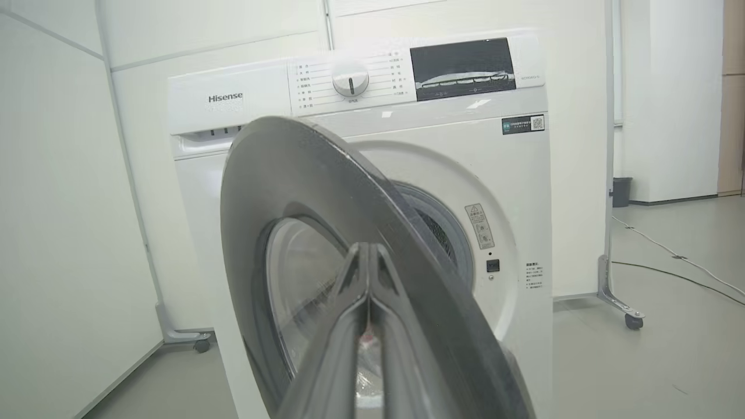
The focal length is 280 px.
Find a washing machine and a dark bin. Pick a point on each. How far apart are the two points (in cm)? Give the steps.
Washing machine: at (430, 103), depth ≈ 42.9 cm
Dark bin: at (621, 182), depth ≈ 257.8 cm
Offset in the image plane ≈ 226.0 cm
Depth offset = 257.8 - 42.9 = 214.9 cm
Distance = sqrt(offset in the image plane^2 + depth offset^2) = sqrt(226.0^2 + 214.9^2) = 311.9 cm
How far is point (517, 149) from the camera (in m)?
0.44
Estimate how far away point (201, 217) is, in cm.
46.9
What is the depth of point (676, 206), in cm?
239.0
